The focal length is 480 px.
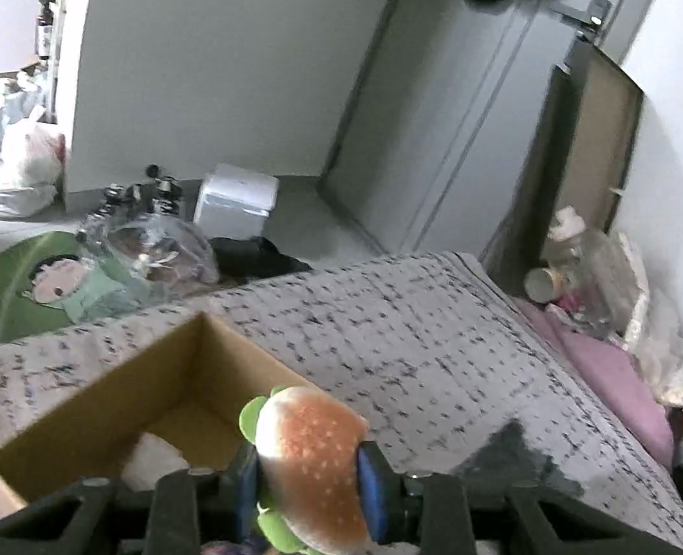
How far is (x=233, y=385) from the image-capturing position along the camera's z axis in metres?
0.351

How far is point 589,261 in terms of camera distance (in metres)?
0.757

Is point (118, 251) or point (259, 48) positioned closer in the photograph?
point (118, 251)

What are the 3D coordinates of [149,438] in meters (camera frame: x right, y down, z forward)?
(-0.134, 0.110, 0.301)

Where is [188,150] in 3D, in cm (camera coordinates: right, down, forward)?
(-44.5, -38.3, 133.8)

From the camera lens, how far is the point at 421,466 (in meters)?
0.405

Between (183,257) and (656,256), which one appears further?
(183,257)

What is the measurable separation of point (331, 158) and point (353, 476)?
5.390 feet

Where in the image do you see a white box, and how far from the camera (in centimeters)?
(235, 201), 127.3 centimeters

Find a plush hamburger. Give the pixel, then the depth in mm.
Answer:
(313, 469), 119 mm

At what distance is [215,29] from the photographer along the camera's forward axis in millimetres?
1131

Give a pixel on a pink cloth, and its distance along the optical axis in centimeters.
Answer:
(606,359), 64.0 centimeters

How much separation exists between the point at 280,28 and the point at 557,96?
2.838 ft

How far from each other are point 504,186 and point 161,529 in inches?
49.11

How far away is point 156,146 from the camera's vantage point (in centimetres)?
126.3

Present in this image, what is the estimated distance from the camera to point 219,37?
1156mm

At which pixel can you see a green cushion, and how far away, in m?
[13,288], 0.925 m

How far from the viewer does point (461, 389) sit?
0.493m

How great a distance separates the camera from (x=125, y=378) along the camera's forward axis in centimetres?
28.8

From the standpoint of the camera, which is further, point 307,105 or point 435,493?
point 307,105

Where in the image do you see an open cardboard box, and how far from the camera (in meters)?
[91, 417], 0.268 meters

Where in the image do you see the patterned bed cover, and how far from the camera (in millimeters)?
(412, 333), 539 millimeters

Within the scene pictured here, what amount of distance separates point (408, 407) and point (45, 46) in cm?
140.9
